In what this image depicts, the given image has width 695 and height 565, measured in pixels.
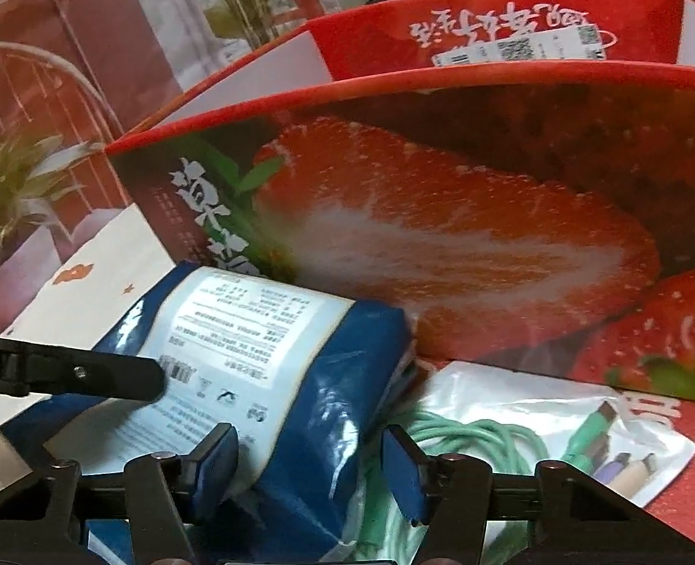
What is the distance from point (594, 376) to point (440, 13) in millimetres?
267

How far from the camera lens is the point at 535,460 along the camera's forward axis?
148 mm

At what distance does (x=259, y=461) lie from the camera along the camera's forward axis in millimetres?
137

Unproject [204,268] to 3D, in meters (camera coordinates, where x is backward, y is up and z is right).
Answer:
(-0.223, 0.008, -0.071)

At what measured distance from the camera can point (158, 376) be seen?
0.167 meters

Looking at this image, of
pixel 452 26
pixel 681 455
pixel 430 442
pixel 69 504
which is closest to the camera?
pixel 69 504

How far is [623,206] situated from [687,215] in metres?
0.020

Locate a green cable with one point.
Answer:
(514, 439)

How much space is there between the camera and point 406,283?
0.180 meters

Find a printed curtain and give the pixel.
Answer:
[21, 51]

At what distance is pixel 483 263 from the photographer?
154 millimetres

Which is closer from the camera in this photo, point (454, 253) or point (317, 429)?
point (317, 429)

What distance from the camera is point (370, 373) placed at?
0.145 m

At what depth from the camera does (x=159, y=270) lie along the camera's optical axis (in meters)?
0.363

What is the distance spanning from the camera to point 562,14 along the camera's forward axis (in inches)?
9.79

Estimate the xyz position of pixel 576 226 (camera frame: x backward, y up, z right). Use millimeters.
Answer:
(-125, 18, 69)

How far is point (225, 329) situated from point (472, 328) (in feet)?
0.321

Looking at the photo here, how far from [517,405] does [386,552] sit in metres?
0.079

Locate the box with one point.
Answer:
(452,217)

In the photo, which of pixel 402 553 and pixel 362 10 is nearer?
pixel 402 553
